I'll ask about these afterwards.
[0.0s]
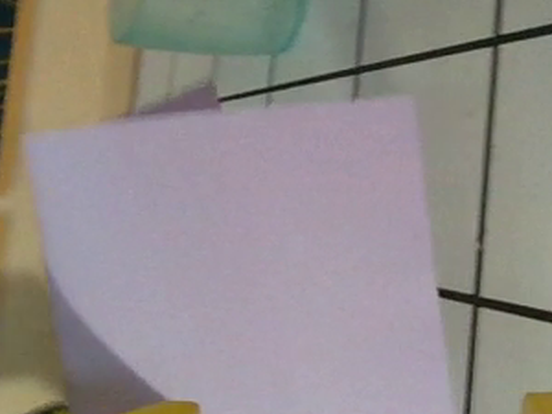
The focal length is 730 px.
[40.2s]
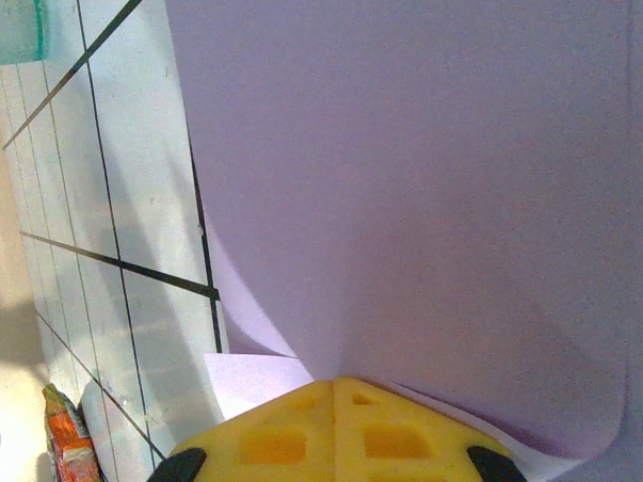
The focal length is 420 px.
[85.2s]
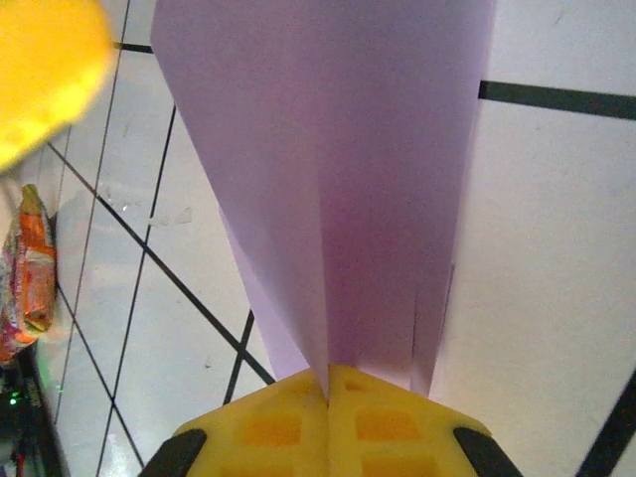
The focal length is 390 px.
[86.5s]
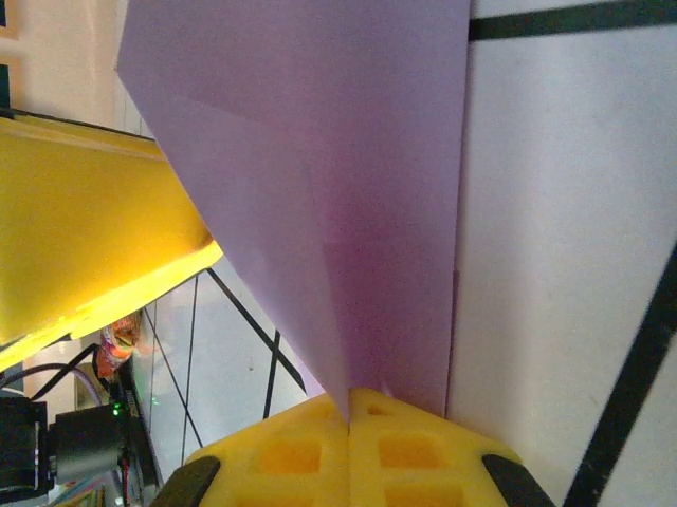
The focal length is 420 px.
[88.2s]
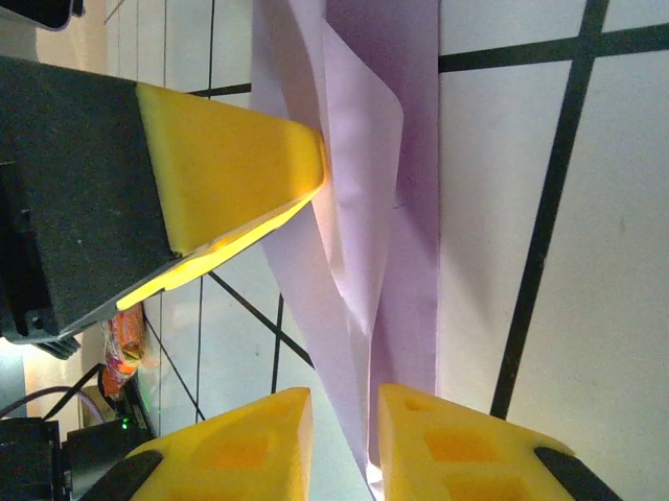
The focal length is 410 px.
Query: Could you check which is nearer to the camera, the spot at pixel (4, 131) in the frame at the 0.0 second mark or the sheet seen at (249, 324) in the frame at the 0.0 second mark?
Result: the sheet seen at (249, 324) in the frame at the 0.0 second mark
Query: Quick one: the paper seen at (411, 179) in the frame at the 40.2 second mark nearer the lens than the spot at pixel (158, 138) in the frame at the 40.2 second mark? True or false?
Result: true
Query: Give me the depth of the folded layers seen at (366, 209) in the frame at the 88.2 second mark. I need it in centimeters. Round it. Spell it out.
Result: ten centimetres
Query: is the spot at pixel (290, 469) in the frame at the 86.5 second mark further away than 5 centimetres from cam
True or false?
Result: true
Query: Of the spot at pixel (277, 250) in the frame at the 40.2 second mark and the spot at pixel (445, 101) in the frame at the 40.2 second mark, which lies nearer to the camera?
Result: the spot at pixel (445, 101) in the frame at the 40.2 second mark
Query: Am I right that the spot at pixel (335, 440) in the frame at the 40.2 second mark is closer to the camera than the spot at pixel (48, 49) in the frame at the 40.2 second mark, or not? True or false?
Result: true
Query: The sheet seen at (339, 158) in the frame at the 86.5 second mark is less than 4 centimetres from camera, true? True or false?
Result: false
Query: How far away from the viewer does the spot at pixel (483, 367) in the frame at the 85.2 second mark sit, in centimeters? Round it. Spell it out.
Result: eight centimetres
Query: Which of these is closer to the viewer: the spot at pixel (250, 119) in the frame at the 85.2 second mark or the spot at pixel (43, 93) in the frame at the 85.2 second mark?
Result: the spot at pixel (43, 93) in the frame at the 85.2 second mark
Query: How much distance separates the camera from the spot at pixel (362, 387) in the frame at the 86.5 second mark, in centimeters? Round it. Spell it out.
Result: ten centimetres
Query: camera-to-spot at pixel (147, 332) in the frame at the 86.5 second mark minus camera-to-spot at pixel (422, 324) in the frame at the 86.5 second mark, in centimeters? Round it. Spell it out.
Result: twenty-seven centimetres
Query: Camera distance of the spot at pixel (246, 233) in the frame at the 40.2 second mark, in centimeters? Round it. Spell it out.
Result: eleven centimetres
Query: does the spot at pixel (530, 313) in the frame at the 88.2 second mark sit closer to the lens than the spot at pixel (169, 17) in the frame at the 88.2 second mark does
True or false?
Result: true
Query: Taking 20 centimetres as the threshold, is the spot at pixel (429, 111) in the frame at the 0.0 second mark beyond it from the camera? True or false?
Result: true
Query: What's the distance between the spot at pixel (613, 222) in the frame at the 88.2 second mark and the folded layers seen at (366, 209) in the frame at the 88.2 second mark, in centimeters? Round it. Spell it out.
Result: five centimetres
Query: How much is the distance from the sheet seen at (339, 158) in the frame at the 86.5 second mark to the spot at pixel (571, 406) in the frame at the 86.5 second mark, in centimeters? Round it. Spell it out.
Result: six centimetres
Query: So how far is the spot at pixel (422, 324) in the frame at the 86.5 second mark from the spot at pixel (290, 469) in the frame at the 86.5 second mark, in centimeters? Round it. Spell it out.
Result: four centimetres
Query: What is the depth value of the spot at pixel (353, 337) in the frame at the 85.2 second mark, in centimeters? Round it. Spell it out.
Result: ten centimetres
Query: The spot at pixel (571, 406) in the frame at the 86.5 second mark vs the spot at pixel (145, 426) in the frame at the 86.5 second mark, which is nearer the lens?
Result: the spot at pixel (571, 406) in the frame at the 86.5 second mark
